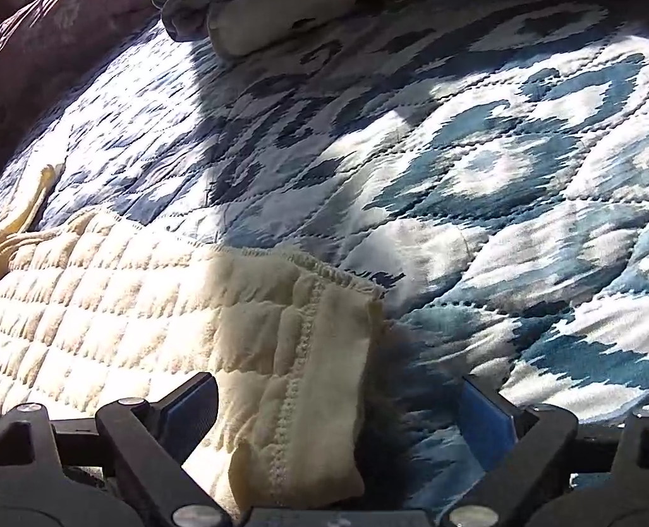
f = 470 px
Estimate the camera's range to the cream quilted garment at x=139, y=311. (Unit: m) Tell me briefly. From the viewpoint of this photo, the cream quilted garment at x=139, y=311 is 0.250 m away.
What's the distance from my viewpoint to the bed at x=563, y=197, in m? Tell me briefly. The bed at x=563, y=197 lies at roughly 0.167 m from the camera.
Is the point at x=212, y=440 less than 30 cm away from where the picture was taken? Yes.
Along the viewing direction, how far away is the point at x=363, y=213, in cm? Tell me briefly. The z-distance from the camera to the point at x=363, y=213 is 21.4 cm.
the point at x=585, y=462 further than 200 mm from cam No.
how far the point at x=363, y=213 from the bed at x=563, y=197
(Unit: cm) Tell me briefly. The point at x=363, y=213 and the bed at x=563, y=197 sit about 8.9 cm from each other.
